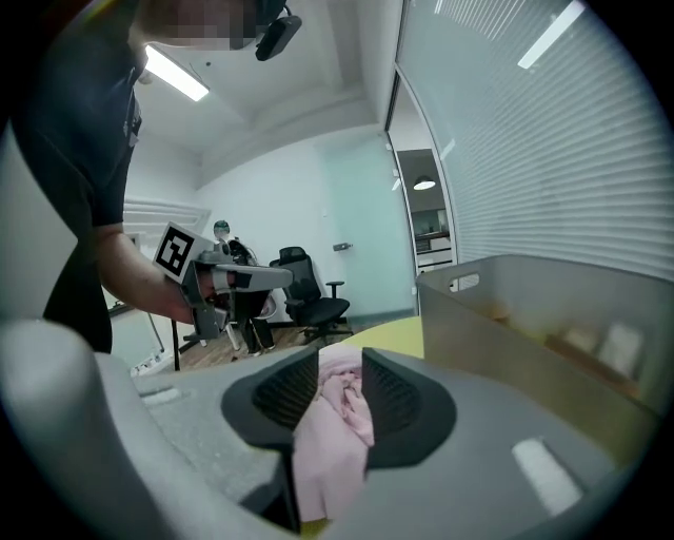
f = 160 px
[request] Checking: how far is the surface at column 324, row 292 from my camera right now? I need it in meters. No need to be exact. Number only.
[reply] 2.1
[request] Is distance camera to the surface at column 232, row 145 smaller than 1 m?
[reply] no
[request] Measure the straight-line distance from the surface at column 251, row 166 to the surface at column 324, row 292. I need it in meters. No need to be exact. Number only.
[reply] 2.2
[request] State how much farther from the camera the surface at column 370, row 271 is than the surface at column 289, row 303. I need it in meters. No need to be exact. Number only.
[reply] 0.5
[request] What distance is the surface at column 251, row 166 from the camera at? I need it in meters. No need to be exact. Number only.
[reply] 2.0
[request] Are the camera and the surface at column 347, row 269 separated by more than 1 m?
[reply] yes
[request] what is distance between the surface at column 232, row 145 and the surface at column 226, row 194
I need it in meters. No need to be exact. Number only.
[reply] 0.9
